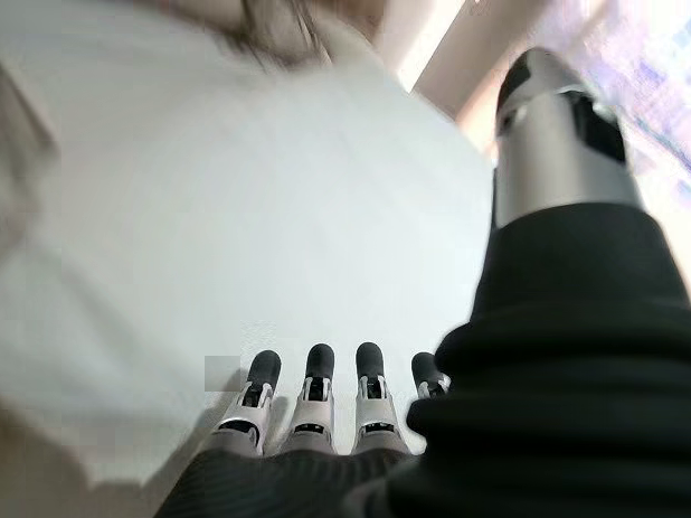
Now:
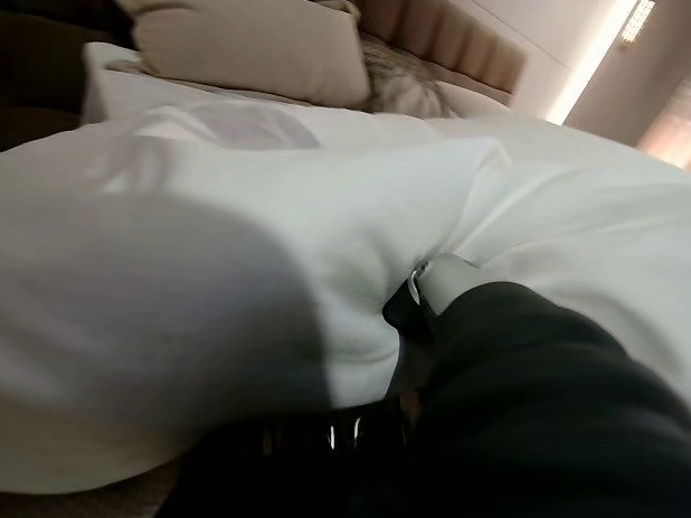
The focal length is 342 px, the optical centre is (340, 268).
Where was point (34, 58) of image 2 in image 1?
out of view
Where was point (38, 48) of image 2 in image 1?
out of view
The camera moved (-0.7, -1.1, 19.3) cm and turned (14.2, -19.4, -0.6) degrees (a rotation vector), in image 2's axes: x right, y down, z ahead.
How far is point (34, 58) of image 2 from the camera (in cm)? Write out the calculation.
Match in image 1: out of view, so can't triangulate
Estimated depth ~ 74.0 cm
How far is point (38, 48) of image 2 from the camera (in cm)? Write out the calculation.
Match in image 1: out of view, so can't triangulate
Estimated depth ~ 73.8 cm
